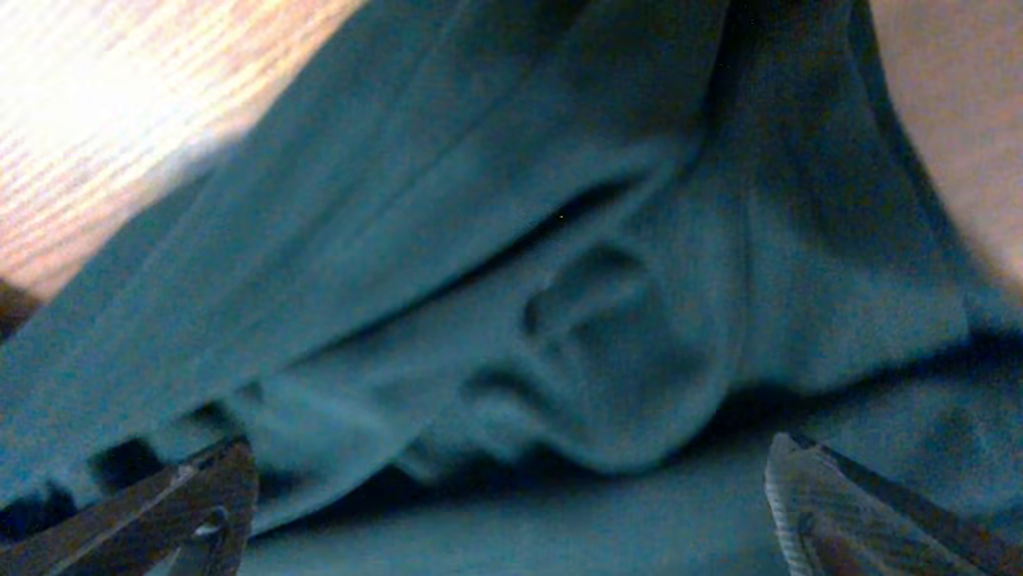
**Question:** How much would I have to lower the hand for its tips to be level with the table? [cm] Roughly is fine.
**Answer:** 9

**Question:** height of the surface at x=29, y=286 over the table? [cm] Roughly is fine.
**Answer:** 0

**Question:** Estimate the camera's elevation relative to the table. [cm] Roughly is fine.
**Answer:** 17

